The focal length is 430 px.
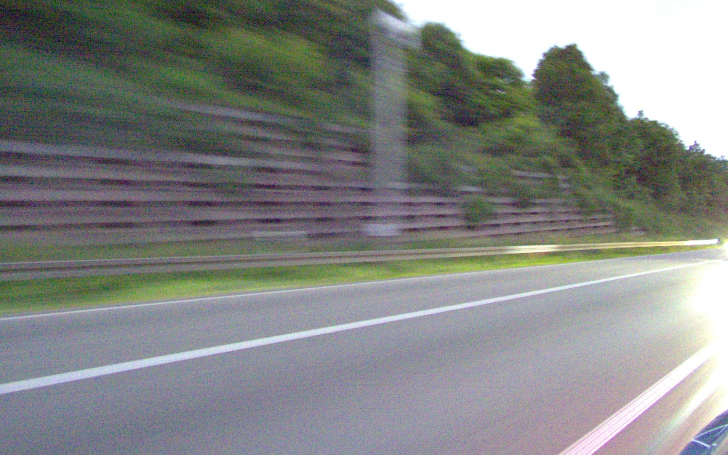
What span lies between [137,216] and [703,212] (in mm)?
92579

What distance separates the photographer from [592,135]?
4292cm

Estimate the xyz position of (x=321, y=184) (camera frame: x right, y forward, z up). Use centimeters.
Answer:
(-169, 1684, 166)

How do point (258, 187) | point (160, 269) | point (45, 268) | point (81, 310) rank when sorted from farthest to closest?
point (258, 187) > point (160, 269) > point (45, 268) > point (81, 310)

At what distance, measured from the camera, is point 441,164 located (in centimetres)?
2201

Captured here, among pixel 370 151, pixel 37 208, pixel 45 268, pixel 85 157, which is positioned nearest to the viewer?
pixel 45 268

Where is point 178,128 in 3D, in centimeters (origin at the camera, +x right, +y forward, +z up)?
(-595, 1361, 305)

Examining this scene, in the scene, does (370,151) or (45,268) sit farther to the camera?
(370,151)

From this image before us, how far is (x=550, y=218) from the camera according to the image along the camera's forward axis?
28.7 metres

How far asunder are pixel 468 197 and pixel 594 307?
49.8 feet

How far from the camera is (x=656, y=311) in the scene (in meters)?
7.83

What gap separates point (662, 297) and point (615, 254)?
17.5 m

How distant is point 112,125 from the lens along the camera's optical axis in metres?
12.4

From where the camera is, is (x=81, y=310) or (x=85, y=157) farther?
(x=85, y=157)

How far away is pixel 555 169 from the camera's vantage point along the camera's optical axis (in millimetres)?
30321

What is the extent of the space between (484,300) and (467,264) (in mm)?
7298

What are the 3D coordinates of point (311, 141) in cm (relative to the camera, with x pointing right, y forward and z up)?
(-207, 1688, 327)

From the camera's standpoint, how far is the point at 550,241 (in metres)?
23.2

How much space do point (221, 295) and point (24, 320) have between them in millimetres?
3363

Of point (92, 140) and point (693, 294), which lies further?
point (92, 140)

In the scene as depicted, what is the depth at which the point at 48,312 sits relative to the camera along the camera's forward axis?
7200 mm

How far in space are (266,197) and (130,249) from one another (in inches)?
201

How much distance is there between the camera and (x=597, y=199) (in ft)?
109
